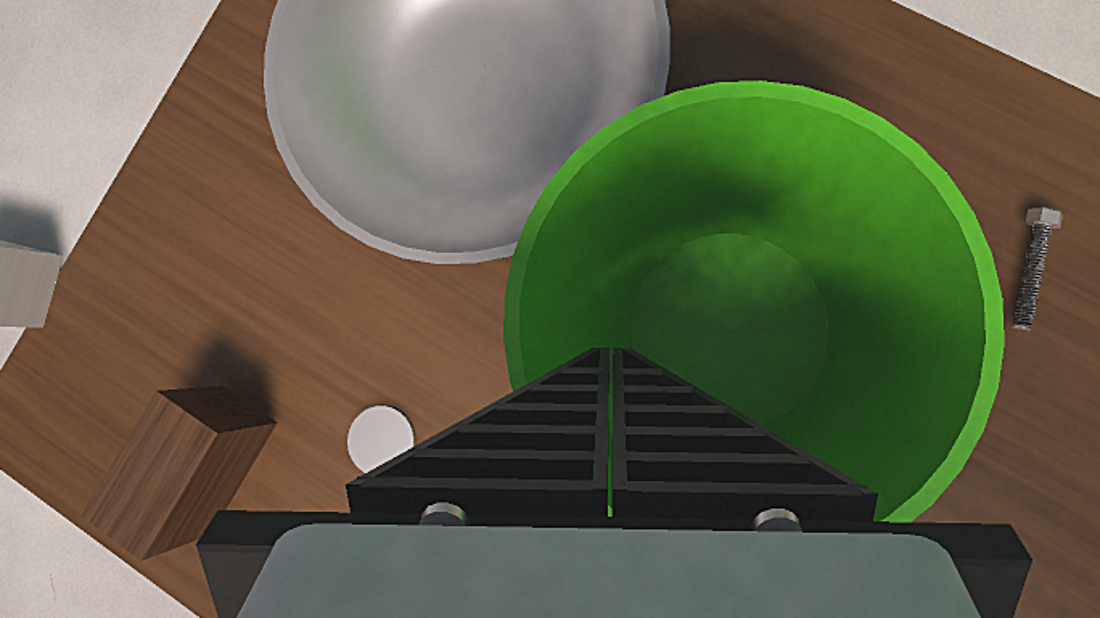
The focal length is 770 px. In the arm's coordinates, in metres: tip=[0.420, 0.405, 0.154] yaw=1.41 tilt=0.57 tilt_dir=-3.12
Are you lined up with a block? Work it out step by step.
Block: pixel (177, 469)
Spot straight below the gripper: (648, 360)
Gap right in the picture ≈ -0.127 m
Gap up in the picture ≈ -0.031 m
Picture right, in the arm's axes = (cos(yaw), sin(yaw)) = (cos(1.41), sin(1.41)) = (0.160, 0.987)
Picture up, in the arm's axes = (-sin(yaw), cos(yaw)) = (-0.987, 0.160)
Move = gap right * picture right + gap up * picture up = -0.127 * (0.160, 0.987) + (-0.031) * (-0.987, 0.160) = (0.010, -0.130) m
Goal = tip + move = (0.420, 0.405) + (0.010, -0.130) = (0.430, 0.275) m
Length of the move = sqrt(0.010^2 + (-0.130)^2) = 0.130 m
Lined up (within 0.02 m)? 0.130 >= 0.02, so no
